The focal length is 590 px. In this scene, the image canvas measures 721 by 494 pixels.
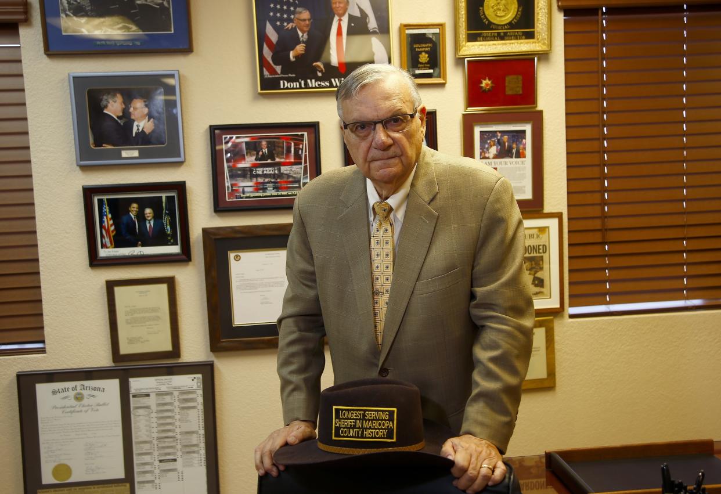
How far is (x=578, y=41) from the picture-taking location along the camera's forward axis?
94.7 inches

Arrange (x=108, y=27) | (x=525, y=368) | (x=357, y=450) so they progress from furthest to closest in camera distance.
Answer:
1. (x=108, y=27)
2. (x=525, y=368)
3. (x=357, y=450)

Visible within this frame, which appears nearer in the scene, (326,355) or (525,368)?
(525,368)

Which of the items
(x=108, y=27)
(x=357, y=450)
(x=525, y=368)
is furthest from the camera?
(x=108, y=27)

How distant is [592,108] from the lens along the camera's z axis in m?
2.45

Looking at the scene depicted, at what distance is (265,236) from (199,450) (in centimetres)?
89

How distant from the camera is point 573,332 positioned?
7.95 ft

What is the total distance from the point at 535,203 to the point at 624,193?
0.44 m

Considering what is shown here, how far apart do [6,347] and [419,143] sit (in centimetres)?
189

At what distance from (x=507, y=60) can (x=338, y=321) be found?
1387mm

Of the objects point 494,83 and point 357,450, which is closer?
point 357,450

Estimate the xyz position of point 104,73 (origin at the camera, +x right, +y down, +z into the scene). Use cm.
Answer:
(-94, -64, 217)

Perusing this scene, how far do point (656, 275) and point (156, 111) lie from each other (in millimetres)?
2156

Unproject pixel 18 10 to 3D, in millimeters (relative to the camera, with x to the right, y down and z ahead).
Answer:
(-1230, -851, 2111)

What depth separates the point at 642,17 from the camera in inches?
95.1

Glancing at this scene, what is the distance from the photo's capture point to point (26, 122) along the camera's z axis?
2275mm

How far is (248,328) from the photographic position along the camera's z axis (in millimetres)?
2307

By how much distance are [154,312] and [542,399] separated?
5.25ft

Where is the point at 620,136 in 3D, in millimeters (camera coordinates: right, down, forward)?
(1088, -464, 2459)

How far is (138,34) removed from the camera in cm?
217

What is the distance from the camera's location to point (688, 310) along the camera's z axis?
249 cm

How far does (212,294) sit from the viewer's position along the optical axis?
228 cm
